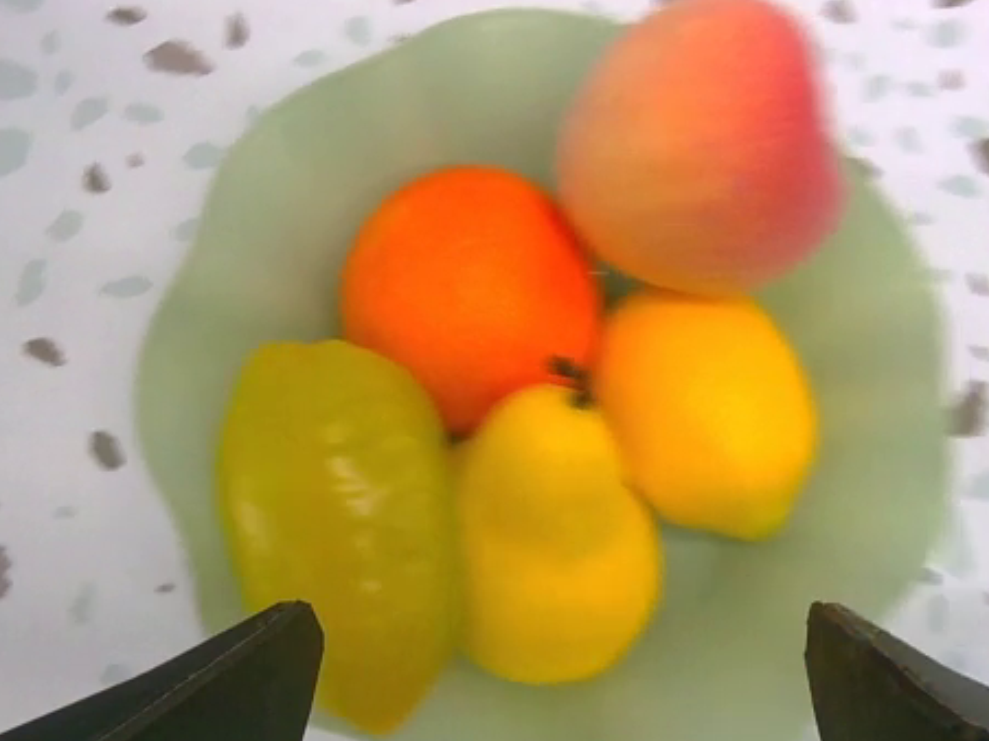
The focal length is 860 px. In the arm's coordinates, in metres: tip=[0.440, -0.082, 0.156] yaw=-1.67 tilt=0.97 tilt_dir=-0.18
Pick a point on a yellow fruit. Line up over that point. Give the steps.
Yellow fruit: at (560, 538)
Going straight down, the gripper lands at: (534, 606)
Error right in the image ≈ 0.005 m
Error up in the image ≈ 0.018 m
Image right, in the arm's axes = (cos(yaw), sin(yaw)) = (cos(-1.67), sin(-1.67)) = (-0.099, -0.995)
Image up, in the arm's axes = (-sin(yaw), cos(yaw)) = (0.995, -0.099)
Move = error right × image right + error up × image up = 0.005 × (-0.099, -0.995) + 0.018 × (0.995, -0.099) = (0.017, -0.007) m
New position = tip + move = (0.440, -0.082) + (0.017, -0.007) = (0.457, -0.089) m
Length of the move = √(0.017² + (-0.007)²) = 0.018 m
Lined up already (within 0.02 m)? 0.018 < 0.02, so yes
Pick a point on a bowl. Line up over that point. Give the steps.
Bowl: at (707, 700)
Going straight down, the gripper lands at: (534, 606)
Error right in the image ≈ 0.052 m
Error up in the image ≈ -0.028 m
Image right, in the arm's axes = (cos(yaw), sin(yaw)) = (cos(-1.67), sin(-1.67)) = (-0.099, -0.995)
Image up, in the arm's axes = (-sin(yaw), cos(yaw)) = (0.995, -0.099)
Move = error right × image right + error up × image up = 0.052 × (-0.099, -0.995) + (-0.028) × (0.995, -0.099) = (-0.033, -0.049) m
New position = tip + move = (0.440, -0.082) + (-0.033, -0.049) = (0.407, -0.131) m
Length of the move = √((-0.033)² + (-0.049)²) = 0.059 m
Lined up already (within 0.02 m)? 0.059 ≥ 0.02, so no
